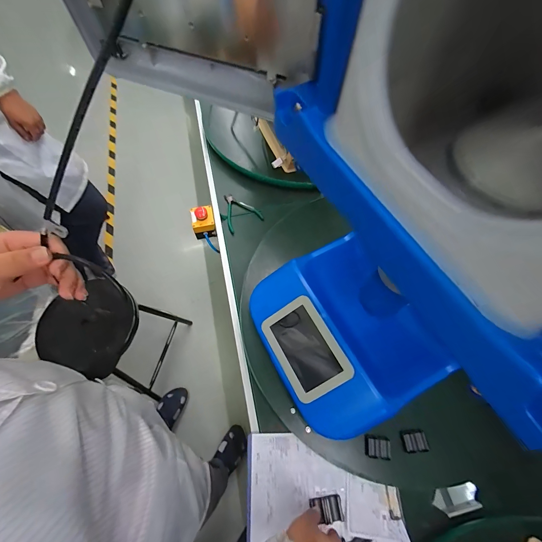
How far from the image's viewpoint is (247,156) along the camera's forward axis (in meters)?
1.048

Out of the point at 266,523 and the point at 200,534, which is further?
the point at 200,534

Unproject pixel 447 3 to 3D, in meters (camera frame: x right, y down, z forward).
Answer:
(0.139, -0.210, 0.222)

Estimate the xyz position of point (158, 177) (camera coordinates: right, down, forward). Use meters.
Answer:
(-0.771, -0.637, 1.927)

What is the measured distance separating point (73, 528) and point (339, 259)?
1.959 feet

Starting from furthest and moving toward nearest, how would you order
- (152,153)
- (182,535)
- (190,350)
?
(152,153), (190,350), (182,535)

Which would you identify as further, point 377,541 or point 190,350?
point 190,350

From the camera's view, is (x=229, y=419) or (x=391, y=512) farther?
(x=229, y=419)

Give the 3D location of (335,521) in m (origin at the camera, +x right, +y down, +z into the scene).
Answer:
(0.125, 0.483, 0.544)

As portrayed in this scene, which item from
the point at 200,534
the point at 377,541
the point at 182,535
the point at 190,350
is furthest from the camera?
the point at 190,350

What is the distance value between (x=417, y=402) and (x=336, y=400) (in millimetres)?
179

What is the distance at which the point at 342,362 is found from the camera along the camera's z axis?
54.6 centimetres

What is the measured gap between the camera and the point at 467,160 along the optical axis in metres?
0.244

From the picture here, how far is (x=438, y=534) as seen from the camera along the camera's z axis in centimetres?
52.4

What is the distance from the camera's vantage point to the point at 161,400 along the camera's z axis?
1.128 m

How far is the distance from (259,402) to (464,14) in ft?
2.234

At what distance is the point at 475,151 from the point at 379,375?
45.8cm

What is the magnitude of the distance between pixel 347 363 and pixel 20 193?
1.021 m

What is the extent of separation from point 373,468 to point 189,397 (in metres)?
0.886

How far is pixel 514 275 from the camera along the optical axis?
15.2cm

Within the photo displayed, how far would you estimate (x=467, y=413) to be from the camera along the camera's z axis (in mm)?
580

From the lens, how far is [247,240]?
2.673ft

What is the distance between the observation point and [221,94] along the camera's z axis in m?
0.384
